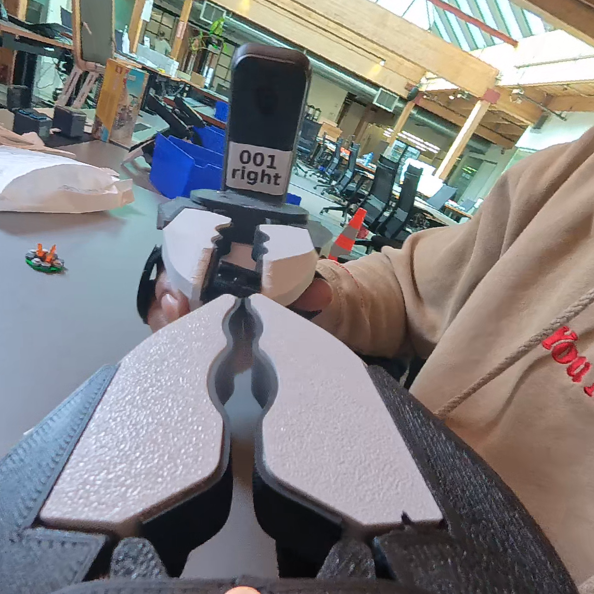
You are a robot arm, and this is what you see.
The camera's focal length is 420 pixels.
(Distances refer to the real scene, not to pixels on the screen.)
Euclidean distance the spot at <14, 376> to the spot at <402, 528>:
26.1 centimetres.
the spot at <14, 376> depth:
23.8 centimetres.
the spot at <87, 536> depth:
5.6 centimetres.
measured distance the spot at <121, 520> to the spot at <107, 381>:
3.5 centimetres.
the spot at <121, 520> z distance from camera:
5.8 centimetres.
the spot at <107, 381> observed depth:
8.5 centimetres.
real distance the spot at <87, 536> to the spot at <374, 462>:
4.8 centimetres.
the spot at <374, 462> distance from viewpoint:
7.4 centimetres.
